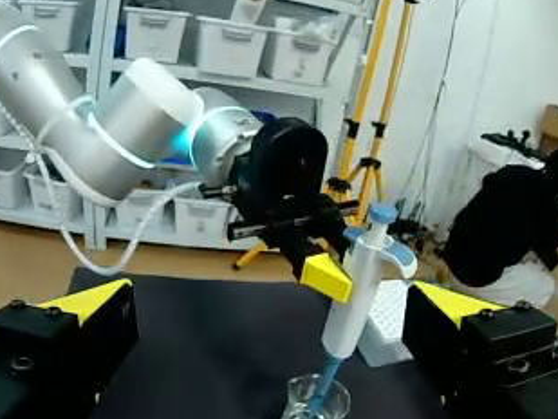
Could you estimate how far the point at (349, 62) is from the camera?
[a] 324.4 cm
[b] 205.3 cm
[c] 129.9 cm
[b] 205.3 cm

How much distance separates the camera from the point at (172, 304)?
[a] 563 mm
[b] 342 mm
[a] 563 mm

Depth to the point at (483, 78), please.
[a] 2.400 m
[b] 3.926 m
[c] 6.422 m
[a] 2.400 m

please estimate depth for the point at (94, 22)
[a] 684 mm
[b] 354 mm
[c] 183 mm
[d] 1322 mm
[d] 1322 mm

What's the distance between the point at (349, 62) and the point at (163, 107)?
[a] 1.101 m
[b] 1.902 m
[b] 1.902 m

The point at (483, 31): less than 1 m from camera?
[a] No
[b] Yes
[a] No

